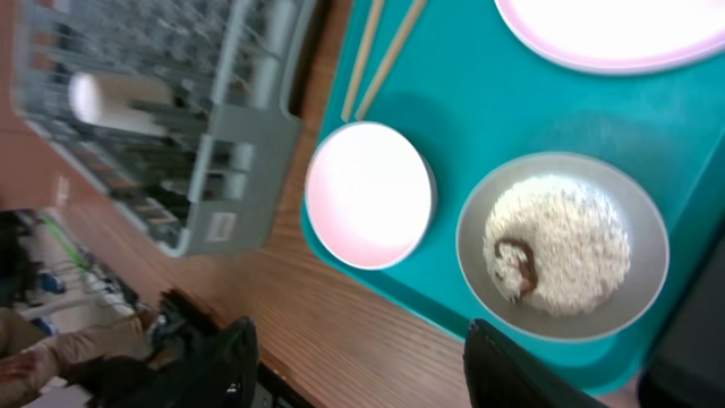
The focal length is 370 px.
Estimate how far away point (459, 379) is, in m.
0.321
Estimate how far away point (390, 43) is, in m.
0.334
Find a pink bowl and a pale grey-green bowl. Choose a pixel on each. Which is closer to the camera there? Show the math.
Pink bowl: pixel (370, 183), depth: about 34.5 cm
Pale grey-green bowl: pixel (580, 328), depth: about 23.9 cm
Comparison: 23.9 < 34.5
Closer to the camera: pale grey-green bowl
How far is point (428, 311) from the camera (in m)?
0.320
